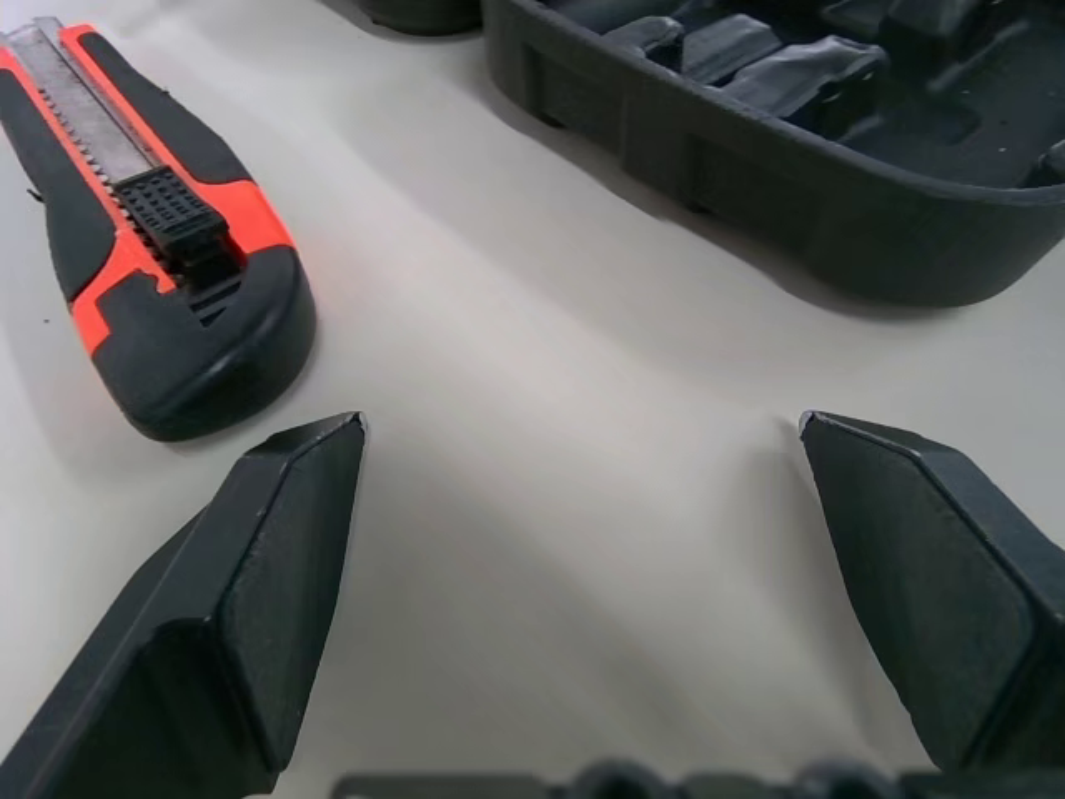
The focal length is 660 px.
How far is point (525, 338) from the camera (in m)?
0.12
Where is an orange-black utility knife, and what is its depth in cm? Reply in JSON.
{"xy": [183, 282], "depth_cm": 11.3}
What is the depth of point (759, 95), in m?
0.13
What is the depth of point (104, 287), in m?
0.11
